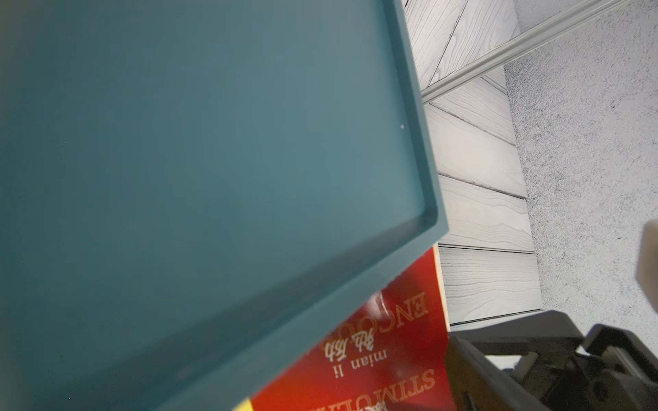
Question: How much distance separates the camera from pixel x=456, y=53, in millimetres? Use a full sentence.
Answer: Pixel x=456, y=53 sits 564 mm from the camera.

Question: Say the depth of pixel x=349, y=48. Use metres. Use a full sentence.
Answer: The estimated depth of pixel x=349, y=48 from the camera is 0.07 m.

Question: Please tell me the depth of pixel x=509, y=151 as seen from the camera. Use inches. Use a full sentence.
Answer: The camera sees pixel x=509, y=151 at a depth of 23 in.

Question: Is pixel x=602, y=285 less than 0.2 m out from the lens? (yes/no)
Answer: No.

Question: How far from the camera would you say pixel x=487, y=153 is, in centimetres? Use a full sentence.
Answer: Pixel x=487, y=153 sits 61 cm from the camera.

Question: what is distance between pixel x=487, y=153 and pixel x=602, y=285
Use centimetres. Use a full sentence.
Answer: The distance separating pixel x=487, y=153 and pixel x=602, y=285 is roughly 36 cm.

